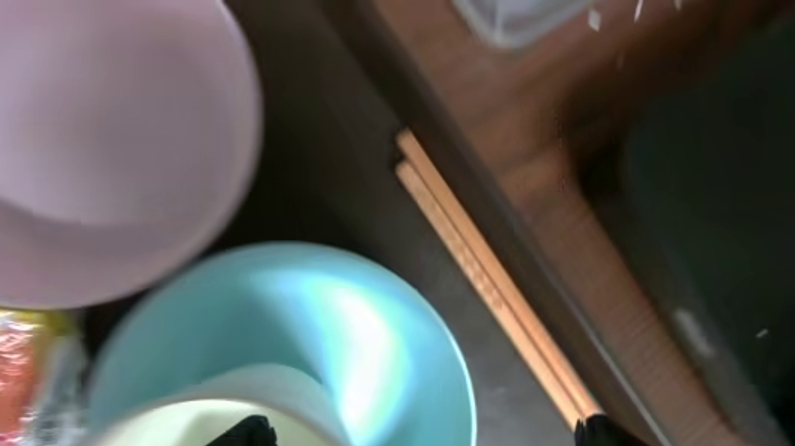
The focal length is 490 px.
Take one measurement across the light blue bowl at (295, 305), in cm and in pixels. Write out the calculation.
Physical size ≈ 11.4 cm
Opposite edges: (135, 310), (475, 435)
Apparent size = sqrt((475 - 135)^2 + (435 - 310)^2) = 362 px
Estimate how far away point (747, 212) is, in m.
0.236
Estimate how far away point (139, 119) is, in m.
0.190
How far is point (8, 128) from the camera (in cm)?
18.2
